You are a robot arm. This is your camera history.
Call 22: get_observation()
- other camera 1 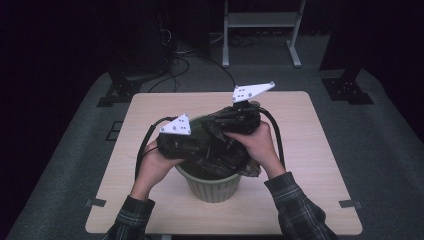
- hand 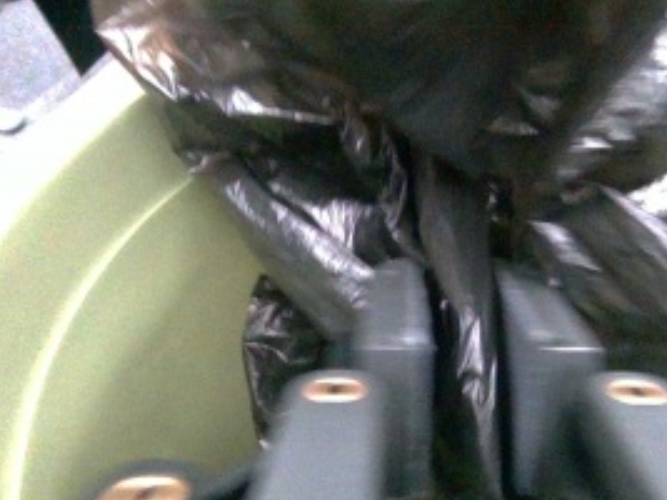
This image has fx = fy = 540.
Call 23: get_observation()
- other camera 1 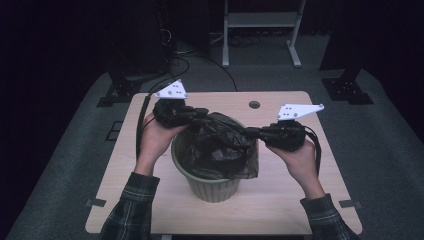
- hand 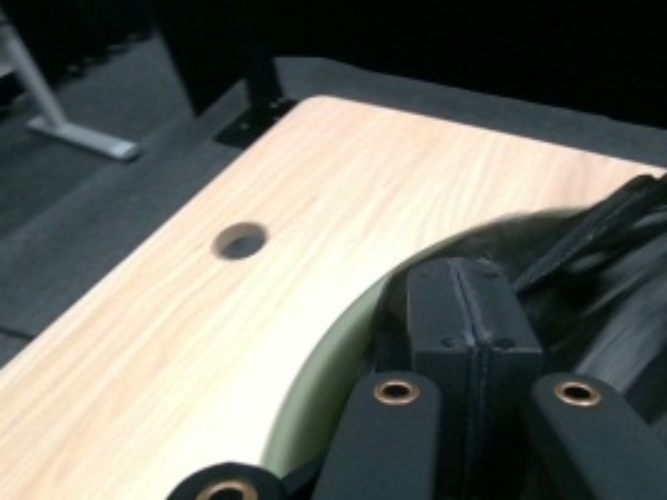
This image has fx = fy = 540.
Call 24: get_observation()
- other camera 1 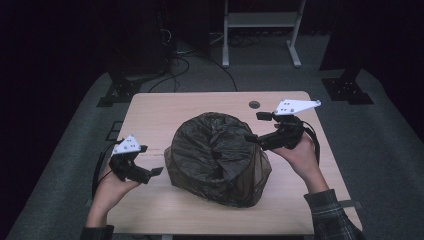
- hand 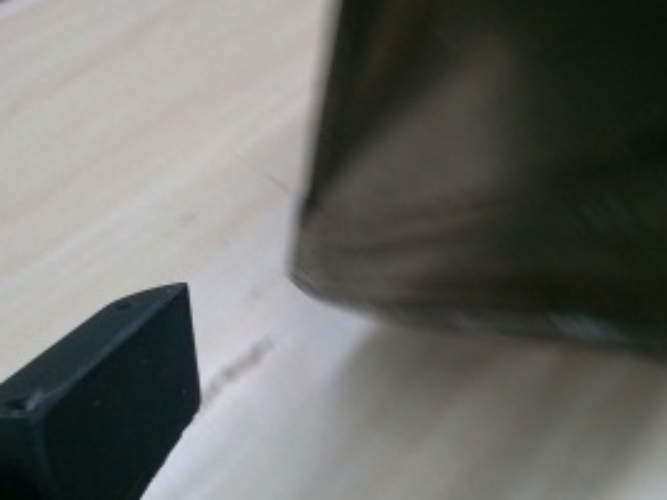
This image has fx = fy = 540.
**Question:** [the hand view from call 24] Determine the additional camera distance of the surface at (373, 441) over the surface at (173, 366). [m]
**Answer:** 0.121 m

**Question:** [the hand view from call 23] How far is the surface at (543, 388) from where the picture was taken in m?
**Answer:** 0.070 m

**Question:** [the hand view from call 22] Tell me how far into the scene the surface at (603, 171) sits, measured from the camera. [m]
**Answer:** 0.087 m

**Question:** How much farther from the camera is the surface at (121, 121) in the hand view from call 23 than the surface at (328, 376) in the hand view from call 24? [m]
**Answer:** 1.870 m

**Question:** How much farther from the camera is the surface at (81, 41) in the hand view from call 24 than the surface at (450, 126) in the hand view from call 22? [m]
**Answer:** 0.288 m

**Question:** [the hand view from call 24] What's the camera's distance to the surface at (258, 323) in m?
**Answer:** 0.239 m

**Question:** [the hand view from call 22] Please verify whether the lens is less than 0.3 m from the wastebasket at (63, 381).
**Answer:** yes

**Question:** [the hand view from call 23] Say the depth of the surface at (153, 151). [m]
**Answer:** 1.914 m

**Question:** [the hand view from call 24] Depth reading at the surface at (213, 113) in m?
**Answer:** 0.325 m

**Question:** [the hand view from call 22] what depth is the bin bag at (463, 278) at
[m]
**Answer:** 0.091 m

